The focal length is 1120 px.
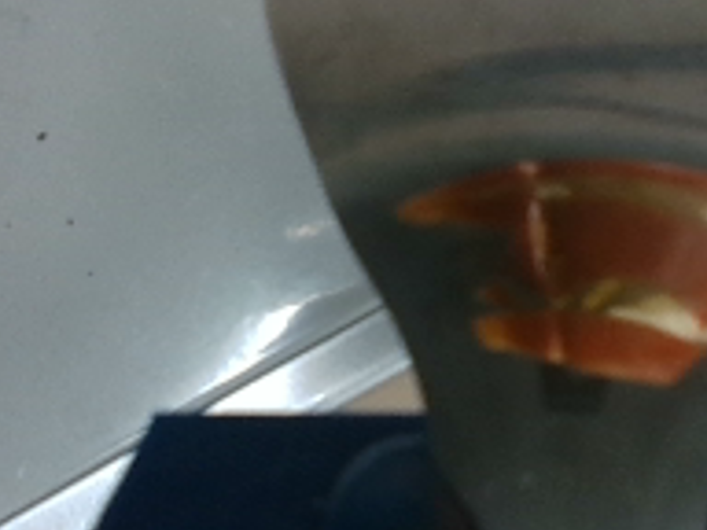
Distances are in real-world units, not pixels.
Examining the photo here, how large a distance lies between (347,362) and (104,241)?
0.04 m

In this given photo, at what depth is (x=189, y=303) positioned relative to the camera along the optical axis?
16.0 centimetres

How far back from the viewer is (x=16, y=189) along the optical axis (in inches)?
6.53

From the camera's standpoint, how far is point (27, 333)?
6.54 inches

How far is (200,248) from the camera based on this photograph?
159 mm

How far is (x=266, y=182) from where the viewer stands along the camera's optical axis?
6.17 inches

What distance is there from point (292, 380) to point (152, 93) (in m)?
0.04

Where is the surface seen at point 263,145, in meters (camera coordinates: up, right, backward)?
(0.016, -0.012, -0.157)

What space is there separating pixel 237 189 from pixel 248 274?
0.01 meters

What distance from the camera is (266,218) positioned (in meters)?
0.16

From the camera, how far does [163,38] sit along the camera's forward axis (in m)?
0.16

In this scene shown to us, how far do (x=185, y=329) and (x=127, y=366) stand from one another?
1.0 centimetres

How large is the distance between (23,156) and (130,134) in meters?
0.02

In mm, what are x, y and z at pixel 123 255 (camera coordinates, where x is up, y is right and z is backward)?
(1, -32, -162)

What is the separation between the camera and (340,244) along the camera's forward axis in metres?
0.15

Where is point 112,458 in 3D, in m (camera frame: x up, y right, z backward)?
(-0.028, -0.034, -0.165)

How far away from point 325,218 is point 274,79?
0.02 metres

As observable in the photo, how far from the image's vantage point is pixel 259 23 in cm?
15.7
